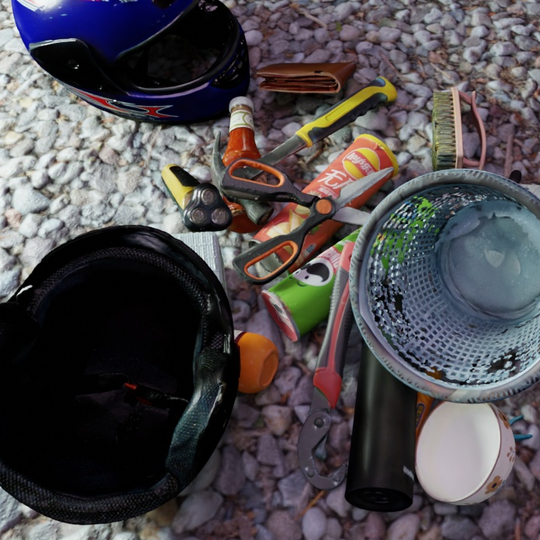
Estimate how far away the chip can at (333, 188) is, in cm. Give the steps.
Opposite edges: (249, 280), (388, 148)
Physical span across the view ≈ 24.4 cm
Span in pixels = √((388 - 249)² + (280 - 148)²) = 192 px
Focal length ≈ 720 px
Distance from the camera = focal length · physical span / span in pixels = 720 · 24.4 / 192 = 91.5 cm
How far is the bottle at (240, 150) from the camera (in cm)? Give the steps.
Opposite edges: (234, 97), (252, 231)
Physical span across the view ≈ 18.0 cm
Span in pixels = √((252 - 234)² + (231 - 97)²) = 135 px
Distance from the camera = focal length · physical span / span in pixels = 720 · 18.0 / 135 = 96.0 cm
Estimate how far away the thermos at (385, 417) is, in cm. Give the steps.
Opposite edges: (369, 348), (354, 507)
Physical span across the view ≈ 17.1 cm
Span in pixels = √((369 - 354)² + (507 - 348)²) = 160 px
Distance from the camera = focal length · physical span / span in pixels = 720 · 17.1 / 160 = 77.0 cm
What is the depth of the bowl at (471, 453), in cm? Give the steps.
Opposite edges: (463, 403), (463, 505)
Physical span across the view ≈ 10.6 cm
Span in pixels = 505 - 403 = 102 px
Distance from the camera = focal length · physical span / span in pixels = 720 · 10.6 / 102 = 74.8 cm
